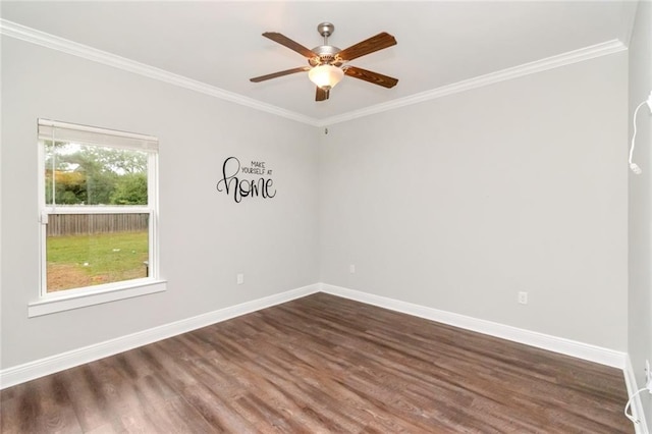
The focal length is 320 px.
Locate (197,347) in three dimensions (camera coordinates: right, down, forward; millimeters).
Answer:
(-1239, 1259, 3045)

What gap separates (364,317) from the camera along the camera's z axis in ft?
12.7

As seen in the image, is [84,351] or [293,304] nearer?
[84,351]

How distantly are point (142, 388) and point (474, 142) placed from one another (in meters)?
3.79

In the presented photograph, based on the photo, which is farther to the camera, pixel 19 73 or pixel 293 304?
pixel 293 304

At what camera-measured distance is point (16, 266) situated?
2428 mm

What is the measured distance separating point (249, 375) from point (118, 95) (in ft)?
9.06

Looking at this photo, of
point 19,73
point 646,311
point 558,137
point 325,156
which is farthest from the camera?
point 325,156

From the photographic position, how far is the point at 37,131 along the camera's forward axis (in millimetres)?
2518

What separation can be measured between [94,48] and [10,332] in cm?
238

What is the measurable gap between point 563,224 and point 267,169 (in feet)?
10.9

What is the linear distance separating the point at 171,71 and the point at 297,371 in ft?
10.1

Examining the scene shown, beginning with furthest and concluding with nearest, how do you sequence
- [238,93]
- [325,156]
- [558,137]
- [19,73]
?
1. [325,156]
2. [238,93]
3. [558,137]
4. [19,73]

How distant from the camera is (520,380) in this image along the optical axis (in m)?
2.47

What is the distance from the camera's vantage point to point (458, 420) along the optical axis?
2.02 metres

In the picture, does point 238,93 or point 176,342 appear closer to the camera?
point 176,342

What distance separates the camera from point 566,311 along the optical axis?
289cm

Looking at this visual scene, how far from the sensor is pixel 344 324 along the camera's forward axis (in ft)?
11.9

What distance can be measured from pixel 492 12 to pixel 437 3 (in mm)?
434

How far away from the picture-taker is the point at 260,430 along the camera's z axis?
1934 millimetres

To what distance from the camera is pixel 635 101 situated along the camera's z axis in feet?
7.30

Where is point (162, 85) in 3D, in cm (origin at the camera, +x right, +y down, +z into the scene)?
(-166, -134, 322)

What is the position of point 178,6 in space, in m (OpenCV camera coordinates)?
(-1.00, -1.44, 2.16)
